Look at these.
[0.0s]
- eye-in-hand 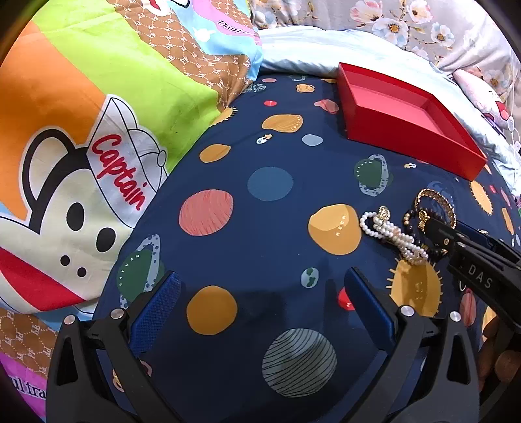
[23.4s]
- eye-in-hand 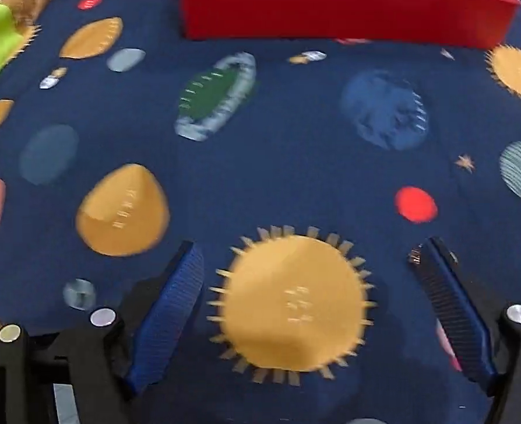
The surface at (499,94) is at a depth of 20 cm.
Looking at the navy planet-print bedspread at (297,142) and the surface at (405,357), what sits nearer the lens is the surface at (405,357).
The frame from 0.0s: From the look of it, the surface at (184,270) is 14 cm from the camera.
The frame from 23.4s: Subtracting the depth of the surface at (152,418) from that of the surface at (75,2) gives 14 cm.
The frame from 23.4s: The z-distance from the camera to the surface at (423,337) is 14 cm.
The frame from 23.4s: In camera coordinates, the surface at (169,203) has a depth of 17 cm.
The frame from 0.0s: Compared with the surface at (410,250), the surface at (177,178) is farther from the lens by 7 cm.
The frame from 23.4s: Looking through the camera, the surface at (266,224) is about 17 cm away.
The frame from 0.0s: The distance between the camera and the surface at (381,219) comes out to 14 cm.
